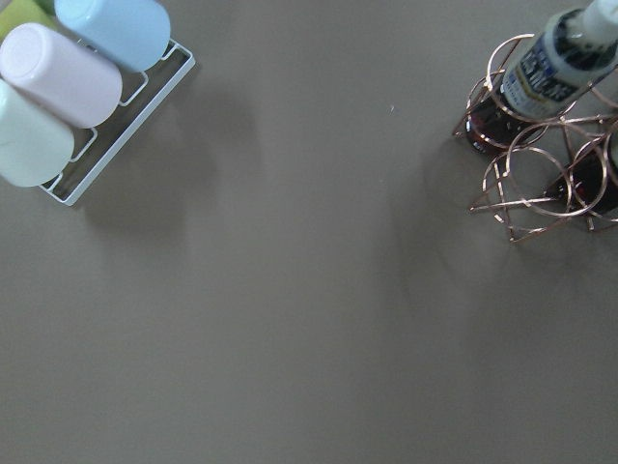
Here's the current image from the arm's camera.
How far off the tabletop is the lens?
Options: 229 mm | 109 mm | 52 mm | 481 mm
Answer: 481 mm
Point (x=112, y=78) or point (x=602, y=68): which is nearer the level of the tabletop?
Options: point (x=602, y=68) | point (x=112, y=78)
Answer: point (x=112, y=78)
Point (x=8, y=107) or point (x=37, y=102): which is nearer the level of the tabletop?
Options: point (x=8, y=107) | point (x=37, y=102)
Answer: point (x=37, y=102)
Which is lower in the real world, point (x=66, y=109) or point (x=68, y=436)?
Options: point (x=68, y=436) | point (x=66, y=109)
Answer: point (x=68, y=436)
